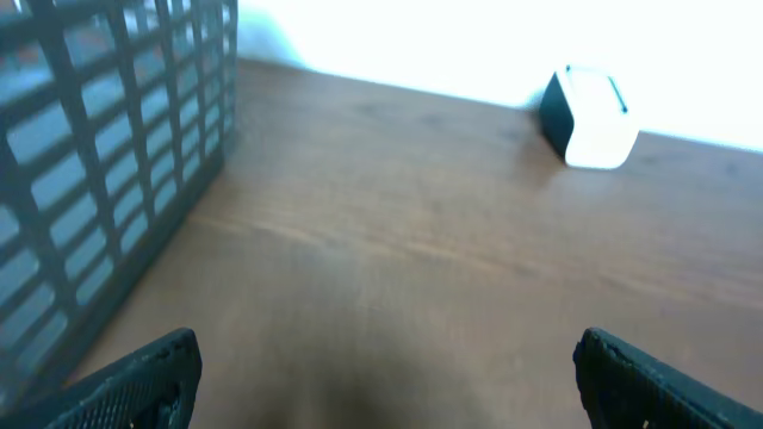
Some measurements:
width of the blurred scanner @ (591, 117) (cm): 13
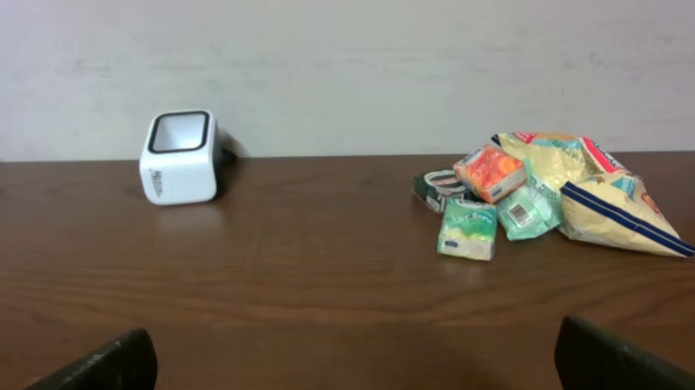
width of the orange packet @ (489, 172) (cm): 6
